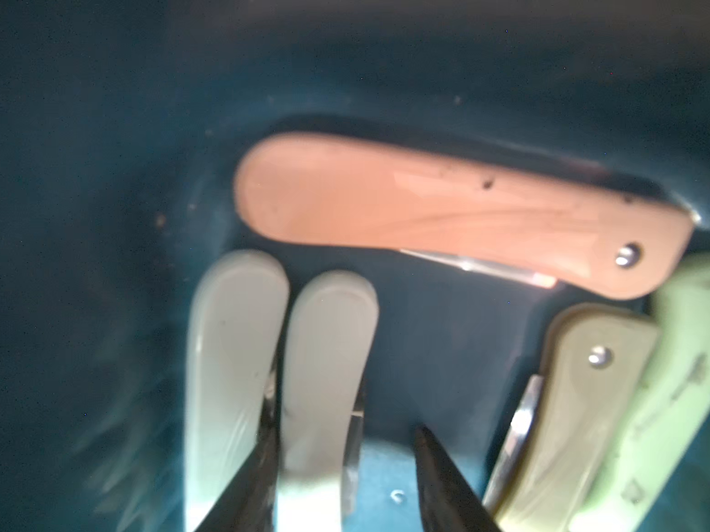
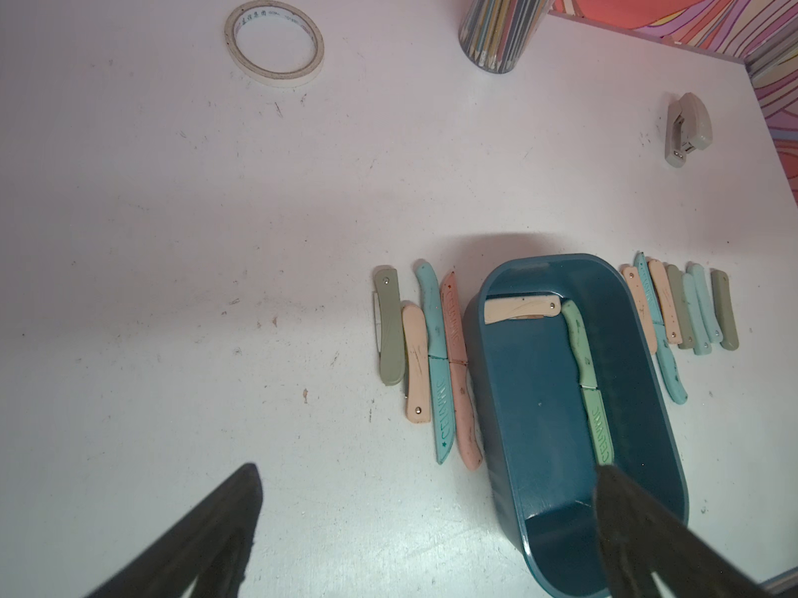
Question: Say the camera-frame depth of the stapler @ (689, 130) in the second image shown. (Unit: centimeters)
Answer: The camera is separated from the stapler @ (689, 130) in the second image shown by 45.9 cm.

